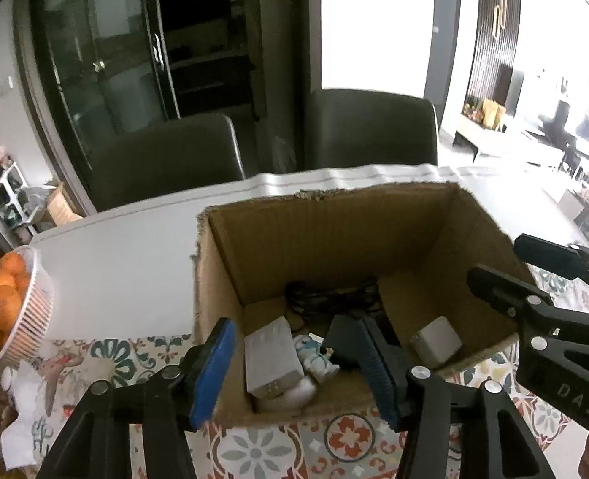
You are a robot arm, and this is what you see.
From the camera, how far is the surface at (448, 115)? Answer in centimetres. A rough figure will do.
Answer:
Depth: 224 centimetres.
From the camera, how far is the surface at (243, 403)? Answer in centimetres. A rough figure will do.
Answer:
Depth: 17 centimetres.
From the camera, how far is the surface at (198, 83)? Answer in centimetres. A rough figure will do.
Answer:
Depth: 234 centimetres.
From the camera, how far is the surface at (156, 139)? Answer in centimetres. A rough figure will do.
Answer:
Depth: 46 centimetres.
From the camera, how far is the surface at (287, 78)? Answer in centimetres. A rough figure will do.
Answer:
Depth: 122 centimetres.
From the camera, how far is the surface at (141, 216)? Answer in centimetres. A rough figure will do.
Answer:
Depth: 43 centimetres.
